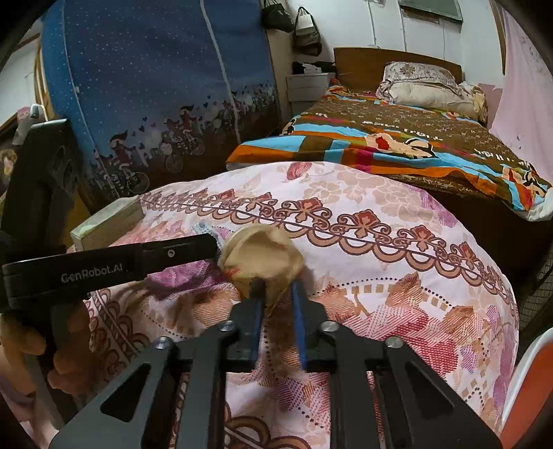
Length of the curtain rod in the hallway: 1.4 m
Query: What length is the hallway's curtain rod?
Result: The curtain rod in the hallway is 1.4 m long.
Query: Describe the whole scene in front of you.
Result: I'm in a bedroom, above a table with a pink and cream floral cover, and there's a tan object just beyond my gripper's black fingers. A hand is holding a black handle on the left. Behind the table are a blue fabric wardrobe, a bed with a colourful striped cover and some bags hanging on the wall.
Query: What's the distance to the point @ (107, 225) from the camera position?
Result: 0.235 meters
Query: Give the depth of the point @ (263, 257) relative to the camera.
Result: 0.127 meters
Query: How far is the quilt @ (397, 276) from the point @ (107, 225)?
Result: 0.339 meters
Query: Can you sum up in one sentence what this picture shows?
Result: It shows my black gripper reaching over a table with a floral cover towards a small tan object, with a bed and a blue fabric wardrobe in the background.
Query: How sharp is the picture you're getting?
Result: The table cover and the background are fairly clear, but the tan object near my gripper looks a bit blurry.
